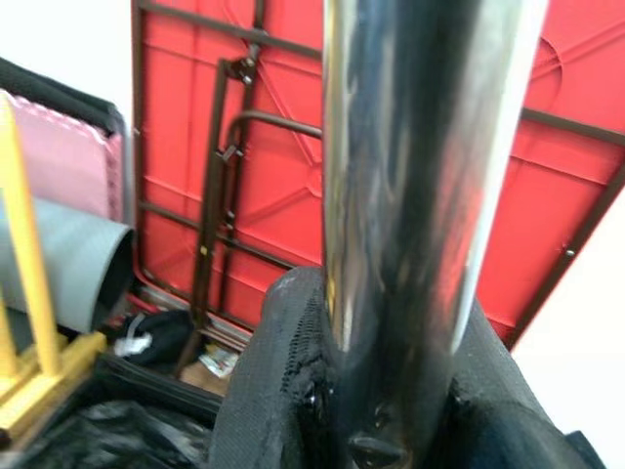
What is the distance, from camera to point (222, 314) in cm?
96.7

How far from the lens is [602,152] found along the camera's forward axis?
22.36 inches

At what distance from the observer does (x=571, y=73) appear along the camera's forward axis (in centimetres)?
54.3

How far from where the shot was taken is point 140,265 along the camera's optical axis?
3.342ft

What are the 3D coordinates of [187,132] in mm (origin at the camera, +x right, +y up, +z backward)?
(-254, 198, -807)

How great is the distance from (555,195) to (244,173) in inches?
21.52

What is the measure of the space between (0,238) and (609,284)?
3.782 feet

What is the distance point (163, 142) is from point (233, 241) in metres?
0.258

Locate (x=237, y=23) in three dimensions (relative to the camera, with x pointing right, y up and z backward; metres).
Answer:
(-0.128, 0.351, -0.674)

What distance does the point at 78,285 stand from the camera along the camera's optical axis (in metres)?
0.843

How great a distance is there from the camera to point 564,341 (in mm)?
761

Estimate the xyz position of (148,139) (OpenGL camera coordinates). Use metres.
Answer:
(-0.353, 0.194, -0.850)

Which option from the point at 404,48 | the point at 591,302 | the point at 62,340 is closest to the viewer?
the point at 404,48

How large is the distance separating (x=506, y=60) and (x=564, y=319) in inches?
33.41

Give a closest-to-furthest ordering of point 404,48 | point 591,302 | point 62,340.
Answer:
point 404,48 → point 591,302 → point 62,340

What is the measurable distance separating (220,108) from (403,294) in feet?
2.239

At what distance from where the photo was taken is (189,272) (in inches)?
37.88

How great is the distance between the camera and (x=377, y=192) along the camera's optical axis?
0.061m

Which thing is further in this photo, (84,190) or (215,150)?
(84,190)

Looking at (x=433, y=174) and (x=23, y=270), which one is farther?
(x=23, y=270)

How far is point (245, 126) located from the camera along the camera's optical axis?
0.730m

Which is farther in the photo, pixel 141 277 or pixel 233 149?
pixel 141 277

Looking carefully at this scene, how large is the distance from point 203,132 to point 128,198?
1.098 ft
